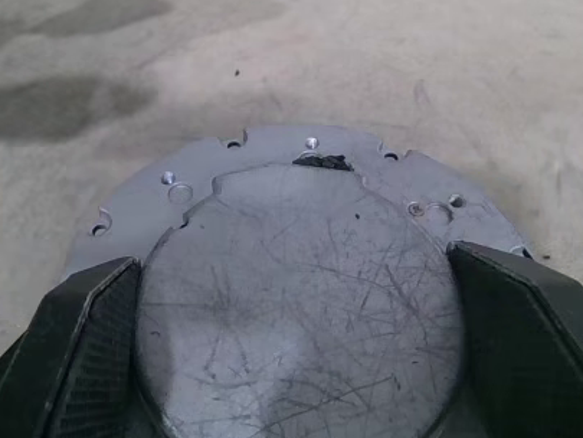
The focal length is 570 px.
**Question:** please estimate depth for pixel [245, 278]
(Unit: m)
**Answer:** 0.100

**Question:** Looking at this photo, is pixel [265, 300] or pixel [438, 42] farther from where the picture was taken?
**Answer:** pixel [438, 42]

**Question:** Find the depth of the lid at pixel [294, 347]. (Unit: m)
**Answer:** 0.093

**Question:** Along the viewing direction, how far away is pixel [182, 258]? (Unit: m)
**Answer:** 0.103

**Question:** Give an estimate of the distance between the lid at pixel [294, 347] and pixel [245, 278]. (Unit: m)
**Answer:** 0.015

